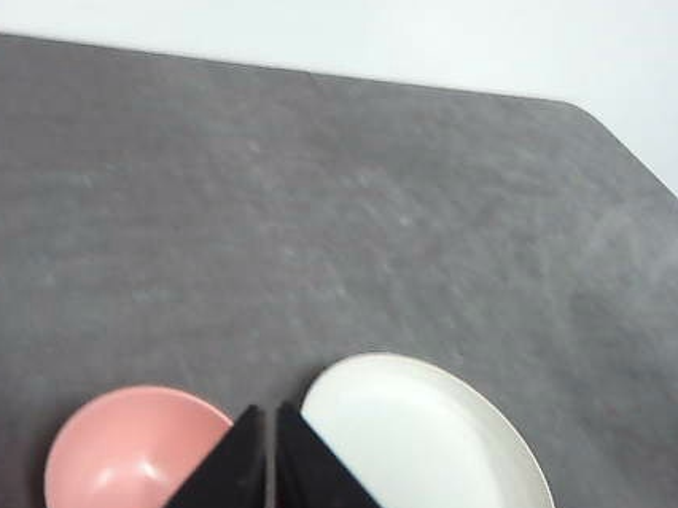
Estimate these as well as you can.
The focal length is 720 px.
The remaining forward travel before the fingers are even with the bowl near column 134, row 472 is 26 cm.
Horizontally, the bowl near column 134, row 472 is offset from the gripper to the left.
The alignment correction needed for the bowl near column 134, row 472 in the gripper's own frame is 8 cm to the left and 21 cm down.
